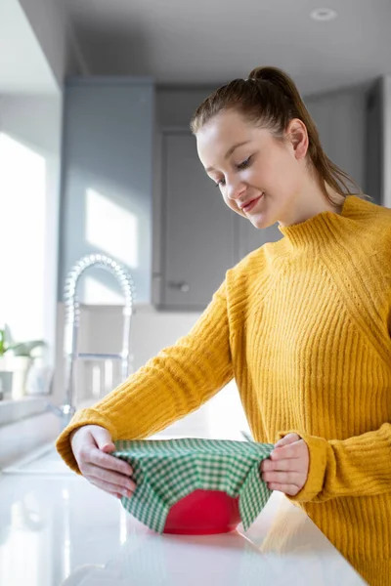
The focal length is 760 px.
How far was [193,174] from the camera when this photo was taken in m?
3.50

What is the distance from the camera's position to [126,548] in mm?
786

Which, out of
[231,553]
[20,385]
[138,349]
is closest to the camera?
[231,553]

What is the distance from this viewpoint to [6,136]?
2.98 metres

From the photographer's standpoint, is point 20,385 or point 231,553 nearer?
point 231,553

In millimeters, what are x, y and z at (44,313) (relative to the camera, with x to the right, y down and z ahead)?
(-580, 81, 2904)

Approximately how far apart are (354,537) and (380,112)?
8.98ft

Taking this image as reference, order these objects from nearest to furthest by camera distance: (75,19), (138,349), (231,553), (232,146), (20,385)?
(231,553)
(232,146)
(20,385)
(75,19)
(138,349)

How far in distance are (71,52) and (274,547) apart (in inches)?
108

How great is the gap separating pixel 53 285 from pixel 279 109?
2027 mm

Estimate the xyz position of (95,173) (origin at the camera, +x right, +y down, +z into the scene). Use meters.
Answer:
(-0.40, -0.48, 3.03)

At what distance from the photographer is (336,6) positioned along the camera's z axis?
9.40ft

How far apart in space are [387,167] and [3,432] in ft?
6.93

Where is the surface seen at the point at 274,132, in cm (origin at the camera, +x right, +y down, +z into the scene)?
(11, -22, 102)

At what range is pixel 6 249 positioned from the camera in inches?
116

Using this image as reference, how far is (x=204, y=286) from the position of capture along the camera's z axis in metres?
3.42

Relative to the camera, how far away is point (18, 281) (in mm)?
2932

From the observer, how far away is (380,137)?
11.0 ft

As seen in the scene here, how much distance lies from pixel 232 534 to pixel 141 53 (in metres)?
2.81

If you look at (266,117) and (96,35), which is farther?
(96,35)

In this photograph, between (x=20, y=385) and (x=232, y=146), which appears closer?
(x=232, y=146)

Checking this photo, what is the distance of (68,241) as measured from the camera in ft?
9.82

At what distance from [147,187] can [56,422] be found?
1.02 m
